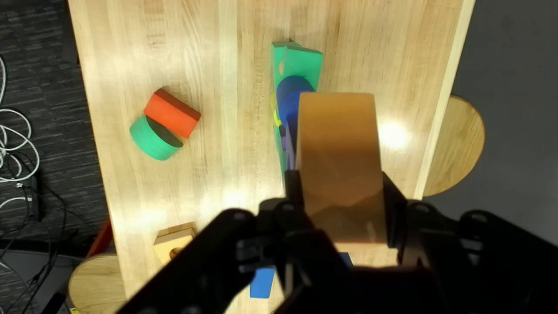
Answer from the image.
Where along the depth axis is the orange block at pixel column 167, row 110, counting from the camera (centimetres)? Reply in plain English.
Relative to the camera, the orange block at pixel column 167, row 110 sits at a depth of 48.0 centimetres.

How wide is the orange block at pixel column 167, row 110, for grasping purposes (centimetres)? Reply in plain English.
The breadth of the orange block at pixel column 167, row 110 is about 4.7 centimetres.

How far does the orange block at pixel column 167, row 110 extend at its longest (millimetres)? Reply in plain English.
Measured along its longest side, the orange block at pixel column 167, row 110 is about 75 millimetres.

